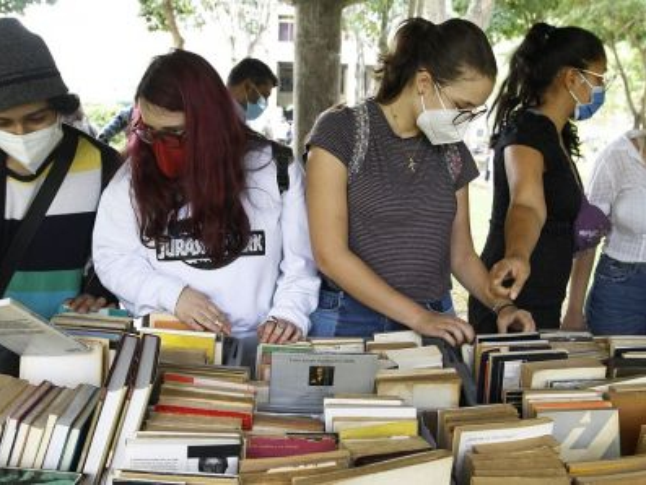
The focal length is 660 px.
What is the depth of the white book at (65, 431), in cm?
112.9
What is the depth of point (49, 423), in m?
1.127
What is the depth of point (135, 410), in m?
1.182
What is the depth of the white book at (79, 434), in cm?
113.1
